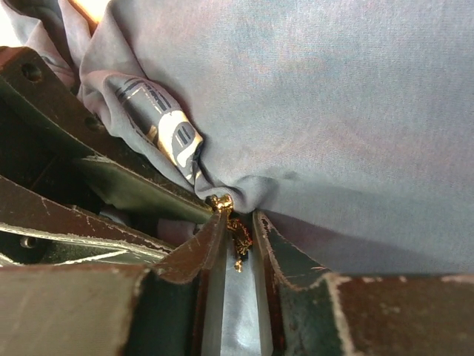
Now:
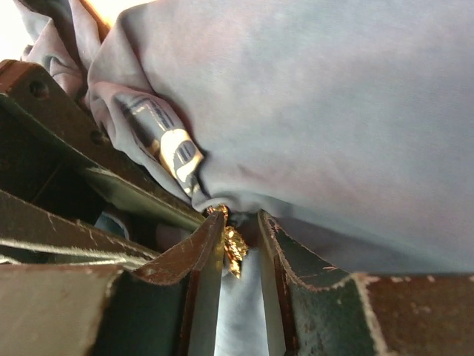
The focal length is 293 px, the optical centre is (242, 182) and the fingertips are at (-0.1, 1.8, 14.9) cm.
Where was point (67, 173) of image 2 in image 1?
[61, 168]
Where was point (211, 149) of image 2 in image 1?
[210, 131]
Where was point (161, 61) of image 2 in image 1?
[153, 44]
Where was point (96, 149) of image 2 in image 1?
[92, 135]
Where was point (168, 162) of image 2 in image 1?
[167, 148]
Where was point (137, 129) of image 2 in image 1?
[133, 114]
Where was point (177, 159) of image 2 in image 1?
[176, 143]
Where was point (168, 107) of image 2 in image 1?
[163, 90]
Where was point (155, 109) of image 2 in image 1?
[151, 91]
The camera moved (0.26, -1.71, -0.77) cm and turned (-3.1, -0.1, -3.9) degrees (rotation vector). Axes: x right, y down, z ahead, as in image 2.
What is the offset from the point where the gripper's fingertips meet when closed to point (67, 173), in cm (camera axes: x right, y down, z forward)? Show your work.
Same point in image 1: (61, 168)
Lens distortion: small
Without the rotation = (61, 168) rotated by (3.1, 0.1, 3.9) degrees = (63, 140)
Parallax in y = 140 − 173 = -33 px
Pixels from centre = 140 − 182 = -42 px
Depth = (focal length × move down − pixels from centre × move ahead) ÷ parallax = (293 × (-1.71) − (-42) × (-0.77)) ÷ (-33) = (-501.03 − 32.34) ÷ (-33) = -533.37 ÷ (-33) = 16.2 cm
Right of the camera ≈ -9.9 cm
Down from the camera ≈ -0.5 cm
Offset = (right, down, depth) − fingertips = (-9.9, -0.5, 16.2) − (-0.1, 1.8, 14.9) = (-9.8, -2.3, 1.3) cm
Between the fingers? no
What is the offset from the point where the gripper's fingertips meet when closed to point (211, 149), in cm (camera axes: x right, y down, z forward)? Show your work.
Same point in image 1: (210, 131)
Lens distortion: small
Without the rotation = (210, 131) rotated by (3.1, 0.1, 3.9) degrees = (214, 112)
Parallax in y = 112 − 149 = -37 px
Pixels from centre = 112 − 182 = -70 px
Depth = (focal length × move down − pixels from centre × move ahead) ÷ parallax = (293 × (-1.71) − (-70) × (-0.77)) ÷ (-37) = (-501.03 − 53.9) ÷ (-37) = -554.93 ÷ (-37) = 15.0 cm
Right of the camera = (x − centre x) × depth ÷ focal length = (211 − 242) × 15.0 ÷ 293 = -1.6 cm
Down from the camera = (y − centre y) × depth ÷ focal length = (149 − 182) × 15.0 ÷ 293 = -1.7 cm
Offset = (right, down, depth) − fingertips = (-1.6, -1.7, 15.0) − (-0.1, 1.8, 14.9) = (-1.5, -3.5, 0.1) cm
Between the fingers? no
